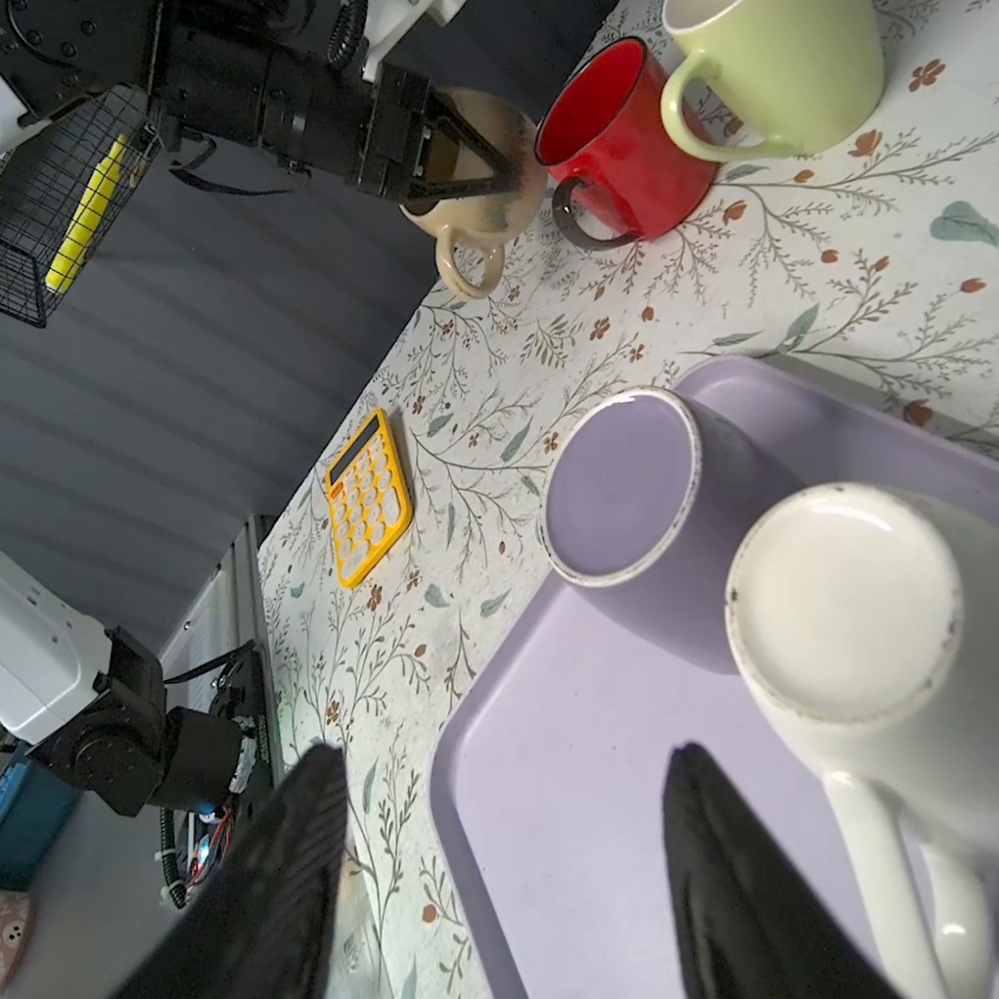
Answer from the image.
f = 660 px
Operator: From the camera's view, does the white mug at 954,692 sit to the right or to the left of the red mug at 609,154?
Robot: right
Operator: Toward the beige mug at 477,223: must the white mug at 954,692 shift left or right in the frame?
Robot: left
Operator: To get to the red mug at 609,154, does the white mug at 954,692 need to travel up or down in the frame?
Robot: up
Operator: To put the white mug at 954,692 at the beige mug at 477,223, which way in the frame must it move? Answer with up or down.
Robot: up
